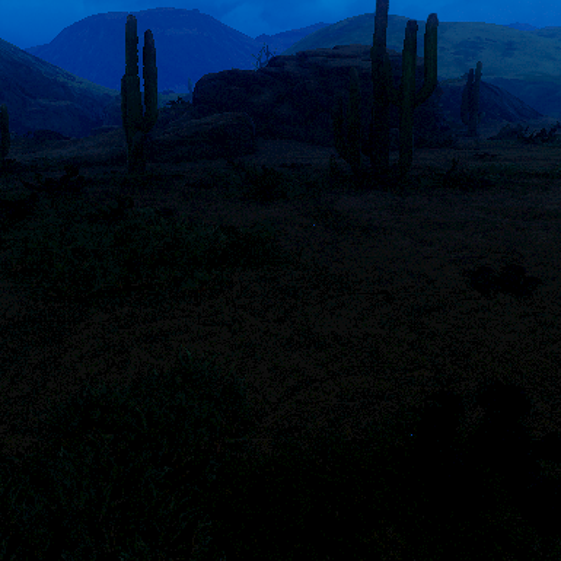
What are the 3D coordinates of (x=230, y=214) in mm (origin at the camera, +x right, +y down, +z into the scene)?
(-779, -1005, 6994)

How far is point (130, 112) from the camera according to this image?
31.5 ft

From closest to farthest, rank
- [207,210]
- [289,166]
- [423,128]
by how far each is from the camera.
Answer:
[207,210] → [289,166] → [423,128]

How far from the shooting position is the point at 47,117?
131 ft

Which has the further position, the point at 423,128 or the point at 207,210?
the point at 423,128

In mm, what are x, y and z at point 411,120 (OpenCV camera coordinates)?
(2491, -3136, 9263)

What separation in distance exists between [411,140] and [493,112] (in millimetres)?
28599

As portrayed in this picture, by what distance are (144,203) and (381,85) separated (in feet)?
17.4

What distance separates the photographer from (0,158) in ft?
40.4

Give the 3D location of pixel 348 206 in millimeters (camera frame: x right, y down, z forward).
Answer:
(1043, -1196, 7540)

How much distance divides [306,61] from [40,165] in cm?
1427

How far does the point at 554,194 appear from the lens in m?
8.19

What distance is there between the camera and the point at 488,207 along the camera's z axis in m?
7.17

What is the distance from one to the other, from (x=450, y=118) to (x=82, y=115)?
110 feet

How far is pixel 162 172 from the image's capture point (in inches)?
452

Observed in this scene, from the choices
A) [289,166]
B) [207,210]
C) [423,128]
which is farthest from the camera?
[423,128]

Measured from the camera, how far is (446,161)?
1304 centimetres

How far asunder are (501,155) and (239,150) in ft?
27.0

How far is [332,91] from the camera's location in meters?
20.6

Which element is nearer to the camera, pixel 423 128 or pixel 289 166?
pixel 289 166

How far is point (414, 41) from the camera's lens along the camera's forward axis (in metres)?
8.80

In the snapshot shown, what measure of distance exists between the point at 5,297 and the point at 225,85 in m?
20.3
